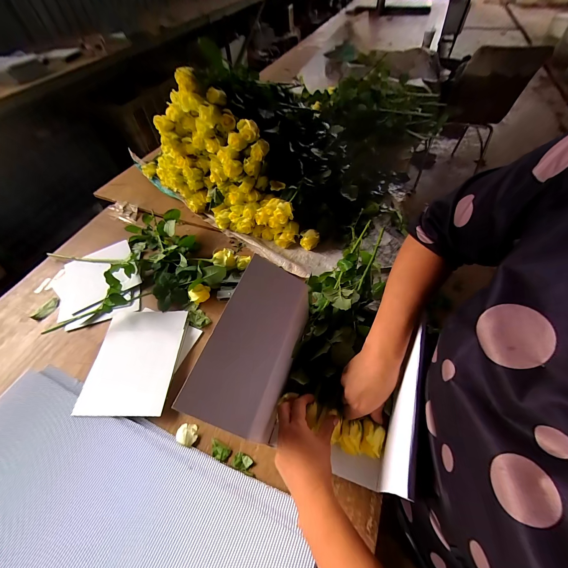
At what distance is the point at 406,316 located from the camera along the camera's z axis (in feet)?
1.049

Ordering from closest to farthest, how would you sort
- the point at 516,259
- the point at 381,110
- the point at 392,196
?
the point at 516,259 < the point at 392,196 < the point at 381,110

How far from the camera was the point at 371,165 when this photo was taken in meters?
0.792

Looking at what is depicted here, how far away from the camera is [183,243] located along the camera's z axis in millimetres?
633

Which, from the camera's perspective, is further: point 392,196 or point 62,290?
point 392,196

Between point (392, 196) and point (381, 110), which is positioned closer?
point (392, 196)

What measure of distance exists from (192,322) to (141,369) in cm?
12.4

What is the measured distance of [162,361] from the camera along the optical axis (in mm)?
487

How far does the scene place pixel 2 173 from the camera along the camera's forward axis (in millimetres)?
1582

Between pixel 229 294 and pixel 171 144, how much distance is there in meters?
0.431

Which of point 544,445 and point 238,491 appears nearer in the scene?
point 544,445

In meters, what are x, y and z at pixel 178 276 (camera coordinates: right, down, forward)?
(-0.236, -0.017, 0.573)

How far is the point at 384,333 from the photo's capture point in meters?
0.326

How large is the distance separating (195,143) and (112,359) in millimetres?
534

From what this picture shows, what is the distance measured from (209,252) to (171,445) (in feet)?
1.428

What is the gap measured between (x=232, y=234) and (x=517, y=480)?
2.135 ft

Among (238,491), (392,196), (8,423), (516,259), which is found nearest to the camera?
(516,259)

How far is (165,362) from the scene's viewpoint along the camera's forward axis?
0.487 meters

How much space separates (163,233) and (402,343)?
0.619m

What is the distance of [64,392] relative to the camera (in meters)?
0.465

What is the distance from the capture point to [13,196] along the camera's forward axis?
1643mm

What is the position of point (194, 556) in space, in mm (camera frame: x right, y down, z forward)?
(-118, 358, 336)

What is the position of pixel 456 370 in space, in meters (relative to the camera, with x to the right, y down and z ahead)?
(0.145, 0.072, 0.215)
